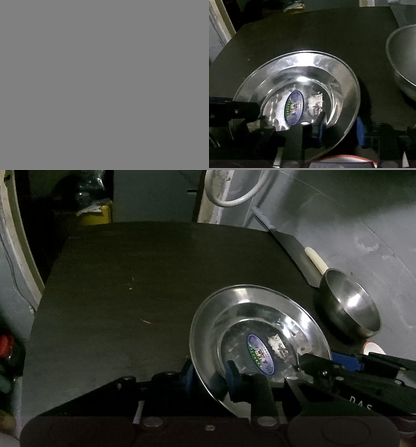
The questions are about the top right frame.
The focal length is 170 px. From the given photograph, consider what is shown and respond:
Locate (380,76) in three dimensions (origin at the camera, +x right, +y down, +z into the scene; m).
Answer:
(0.088, -0.010, 0.206)

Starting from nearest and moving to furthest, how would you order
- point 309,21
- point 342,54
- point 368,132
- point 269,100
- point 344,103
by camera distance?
point 368,132
point 344,103
point 269,100
point 342,54
point 309,21

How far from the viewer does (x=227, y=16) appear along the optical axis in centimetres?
79.2

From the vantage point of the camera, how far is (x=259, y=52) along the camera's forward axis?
1.053ft

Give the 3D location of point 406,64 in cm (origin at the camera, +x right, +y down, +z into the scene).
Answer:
(10.8, -2.2, 17.1)

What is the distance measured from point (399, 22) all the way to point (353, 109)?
0.22m

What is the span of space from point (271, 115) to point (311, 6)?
100.1 centimetres

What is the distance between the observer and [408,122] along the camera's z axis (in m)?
0.15

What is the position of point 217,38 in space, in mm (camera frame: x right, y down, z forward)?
(-569, -255, 846)

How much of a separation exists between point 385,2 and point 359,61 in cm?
46.1

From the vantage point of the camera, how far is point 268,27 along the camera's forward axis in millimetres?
395

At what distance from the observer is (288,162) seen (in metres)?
0.06

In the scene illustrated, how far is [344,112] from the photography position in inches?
6.17

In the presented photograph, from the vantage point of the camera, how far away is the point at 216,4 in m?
0.70

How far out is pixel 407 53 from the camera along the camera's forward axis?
17.7cm

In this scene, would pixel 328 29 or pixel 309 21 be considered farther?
pixel 309 21

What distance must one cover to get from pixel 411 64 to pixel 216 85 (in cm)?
32.7

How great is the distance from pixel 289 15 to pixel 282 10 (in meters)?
1.31

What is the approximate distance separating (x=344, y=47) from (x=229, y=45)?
0.30 meters

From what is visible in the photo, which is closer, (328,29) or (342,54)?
(342,54)

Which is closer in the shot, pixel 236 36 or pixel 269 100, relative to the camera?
pixel 269 100

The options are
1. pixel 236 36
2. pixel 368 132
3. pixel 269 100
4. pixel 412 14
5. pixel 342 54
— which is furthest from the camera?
pixel 236 36

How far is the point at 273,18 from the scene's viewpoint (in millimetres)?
429
